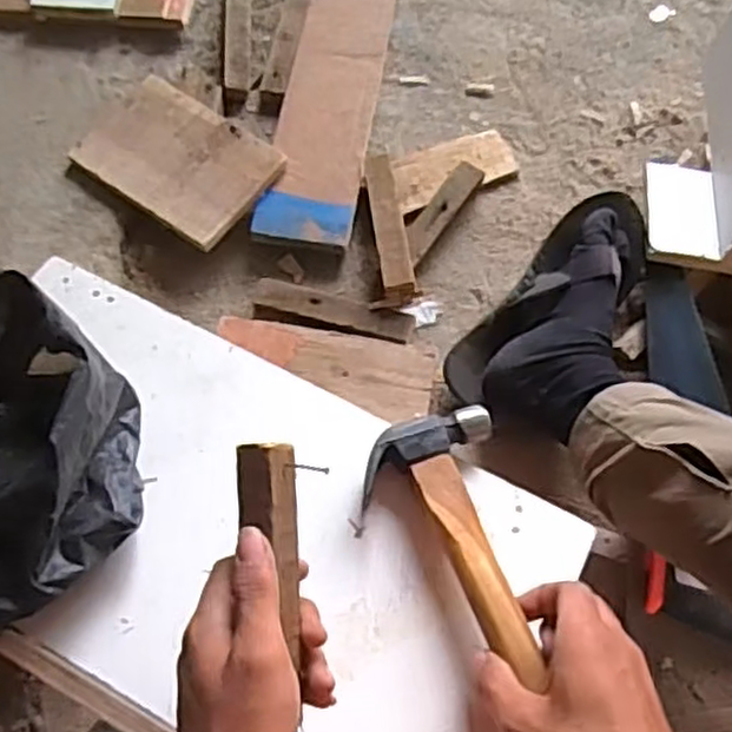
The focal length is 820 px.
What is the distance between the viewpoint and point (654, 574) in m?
0.740

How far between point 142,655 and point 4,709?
31.8cm

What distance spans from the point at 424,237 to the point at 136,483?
0.480 metres

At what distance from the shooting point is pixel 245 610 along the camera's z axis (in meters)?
0.374

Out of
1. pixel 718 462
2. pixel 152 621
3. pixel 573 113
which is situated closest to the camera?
pixel 152 621

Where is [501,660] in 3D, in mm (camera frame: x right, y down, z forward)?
(73, 159, 445)

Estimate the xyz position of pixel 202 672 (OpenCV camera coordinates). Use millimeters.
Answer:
(-74, 138, 369)

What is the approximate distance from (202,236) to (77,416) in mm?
448

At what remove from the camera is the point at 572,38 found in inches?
41.12

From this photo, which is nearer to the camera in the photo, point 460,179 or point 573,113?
point 460,179

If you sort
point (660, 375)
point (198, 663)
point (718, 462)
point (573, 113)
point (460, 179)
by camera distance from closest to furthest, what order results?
point (198, 663)
point (718, 462)
point (660, 375)
point (460, 179)
point (573, 113)

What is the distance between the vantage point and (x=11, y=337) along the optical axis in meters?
0.517

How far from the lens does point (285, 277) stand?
899mm

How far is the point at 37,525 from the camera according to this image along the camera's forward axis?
447mm

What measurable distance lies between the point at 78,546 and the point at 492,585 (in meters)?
0.237

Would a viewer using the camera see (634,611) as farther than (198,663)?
Yes

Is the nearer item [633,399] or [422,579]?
[422,579]

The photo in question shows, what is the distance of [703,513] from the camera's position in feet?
1.974

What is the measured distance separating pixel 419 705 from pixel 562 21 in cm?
88.9

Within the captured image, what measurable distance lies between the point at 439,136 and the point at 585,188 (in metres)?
0.182

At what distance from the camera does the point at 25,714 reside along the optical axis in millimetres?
712

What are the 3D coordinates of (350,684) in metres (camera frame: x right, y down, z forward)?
(-0.009, 0.183, 0.473)

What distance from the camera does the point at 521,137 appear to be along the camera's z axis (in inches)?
38.42
